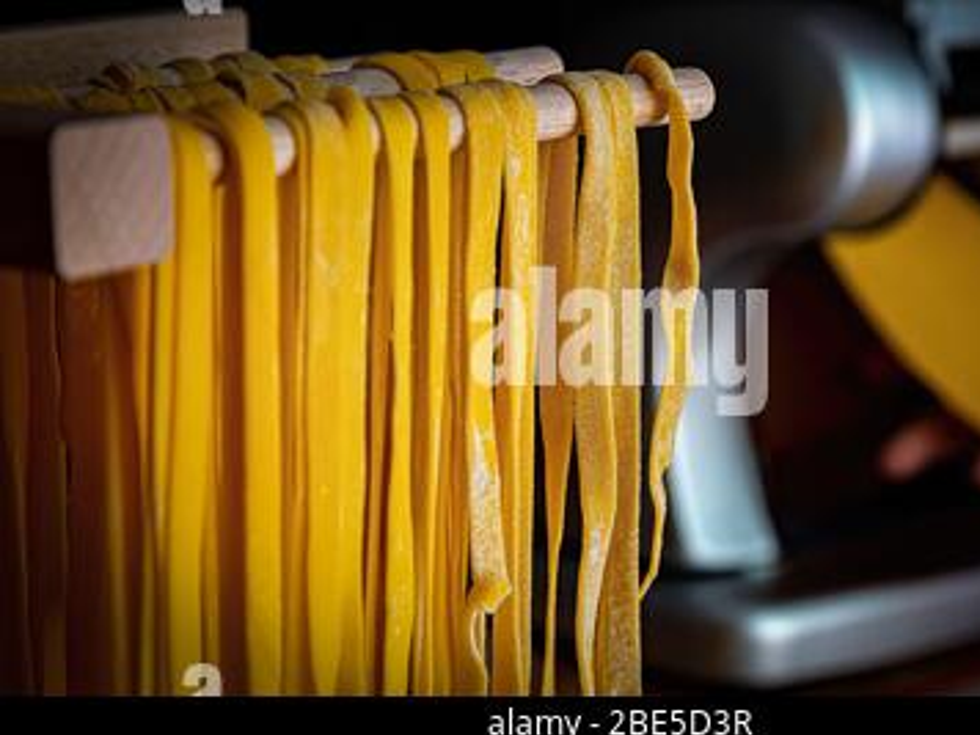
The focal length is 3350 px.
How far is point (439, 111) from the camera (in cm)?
82.0
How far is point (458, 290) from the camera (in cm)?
85.2
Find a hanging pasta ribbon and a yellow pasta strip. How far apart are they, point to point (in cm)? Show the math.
Hanging pasta ribbon: at (601, 367), depth: about 87.7 cm
Yellow pasta strip: at (623, 414), depth: about 88.2 cm
Offset across the image: about 1.4 cm
Depth offset = 88.2 - 87.7 = 0.5 cm
Total distance = sqrt(offset across the image^2 + depth offset^2) = sqrt(1.4^2 + 0.5^2) = 1.5 cm
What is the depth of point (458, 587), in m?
0.87
